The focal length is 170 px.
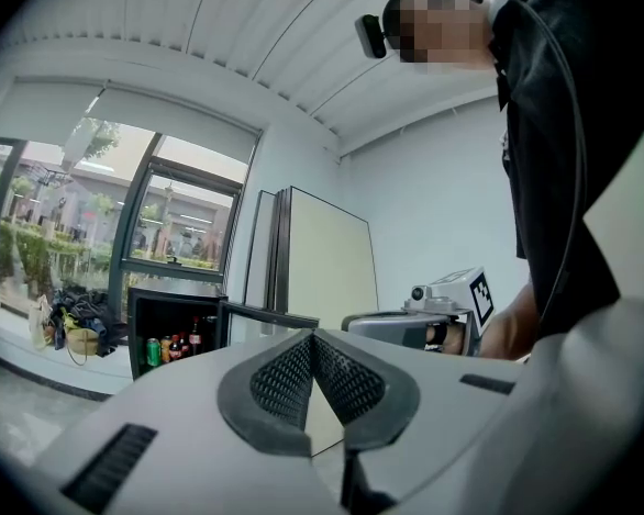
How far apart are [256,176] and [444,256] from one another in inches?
61.71

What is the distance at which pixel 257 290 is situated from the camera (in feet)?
3.57

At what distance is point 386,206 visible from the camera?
4.751ft

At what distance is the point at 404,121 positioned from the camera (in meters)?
1.23

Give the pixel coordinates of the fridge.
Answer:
(174,302)

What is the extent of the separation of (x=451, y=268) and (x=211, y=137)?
7.266 feet

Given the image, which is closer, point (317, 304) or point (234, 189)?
point (317, 304)

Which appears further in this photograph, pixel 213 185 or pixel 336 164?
pixel 336 164

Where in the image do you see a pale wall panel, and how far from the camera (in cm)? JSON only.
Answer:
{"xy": [329, 259], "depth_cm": 111.0}

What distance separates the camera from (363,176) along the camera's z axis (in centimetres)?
168.3

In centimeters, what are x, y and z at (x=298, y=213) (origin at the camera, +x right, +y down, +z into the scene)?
(-15.0, -28.3, 102.7)

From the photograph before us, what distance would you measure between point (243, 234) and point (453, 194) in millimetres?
1618

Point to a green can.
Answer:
[151, 351]

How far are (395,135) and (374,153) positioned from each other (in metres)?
0.30

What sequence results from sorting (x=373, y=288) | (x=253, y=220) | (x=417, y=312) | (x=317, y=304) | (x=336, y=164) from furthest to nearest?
(x=336, y=164) → (x=373, y=288) → (x=253, y=220) → (x=317, y=304) → (x=417, y=312)

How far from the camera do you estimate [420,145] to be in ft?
4.05

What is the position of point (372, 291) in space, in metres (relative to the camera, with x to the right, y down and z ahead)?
(0.419, 0.286, 1.351)

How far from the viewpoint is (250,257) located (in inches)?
43.14

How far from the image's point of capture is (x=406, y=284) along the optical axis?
4.053 ft

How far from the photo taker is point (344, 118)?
4.819ft
